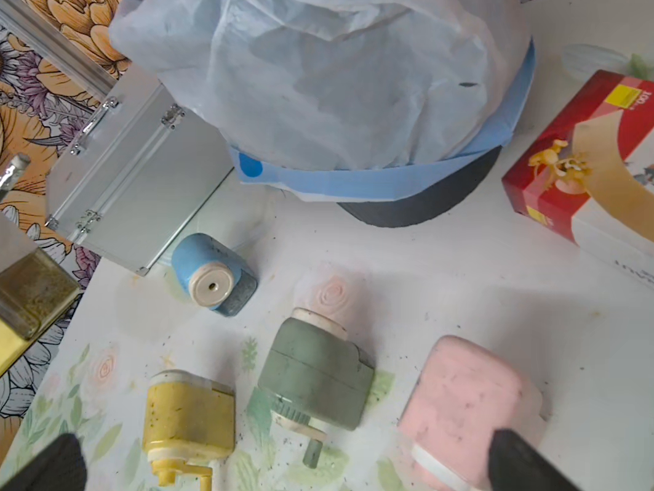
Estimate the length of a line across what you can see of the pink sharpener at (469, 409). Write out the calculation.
True size ≈ 7.5 cm
Edges: (413, 464), (512, 368)
Apparent size = √((512 - 413)² + (464 - 368)²) = 138 px
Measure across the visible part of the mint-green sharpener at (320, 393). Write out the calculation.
True size ≈ 9.2 cm
Edges: (272, 343), (355, 428)
Apparent size = √((355 - 272)² + (428 - 343)²) = 119 px
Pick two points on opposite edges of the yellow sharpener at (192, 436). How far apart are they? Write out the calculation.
True size ≈ 8.7 cm
Edges: (144, 432), (234, 441)
Apparent size = √((234 - 144)² + (441 - 432)²) = 90 px
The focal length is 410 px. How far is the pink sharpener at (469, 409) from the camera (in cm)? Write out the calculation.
Depth = focal length × true size / apparent size = 410 × 7.5 / 138 = 22.3 cm
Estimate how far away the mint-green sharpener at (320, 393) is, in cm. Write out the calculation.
Depth = focal length × true size / apparent size = 410 × 9.2 / 119 = 31.7 cm
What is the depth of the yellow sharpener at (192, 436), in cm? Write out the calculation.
Depth = focal length × true size / apparent size = 410 × 8.7 / 90 = 39.6 cm
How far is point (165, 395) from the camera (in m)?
0.372
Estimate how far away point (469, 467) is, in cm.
21.5
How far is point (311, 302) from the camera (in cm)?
42.2
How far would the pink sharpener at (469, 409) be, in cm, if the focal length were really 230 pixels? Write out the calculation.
Depth = focal length × true size / apparent size = 230 × 7.5 / 138 = 12.5 cm
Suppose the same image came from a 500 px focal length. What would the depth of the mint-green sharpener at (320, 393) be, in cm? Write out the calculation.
Depth = focal length × true size / apparent size = 500 × 9.2 / 119 = 38.7 cm
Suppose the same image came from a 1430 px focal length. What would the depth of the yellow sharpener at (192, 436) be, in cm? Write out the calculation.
Depth = focal length × true size / apparent size = 1430 × 8.7 / 90 = 138.2 cm
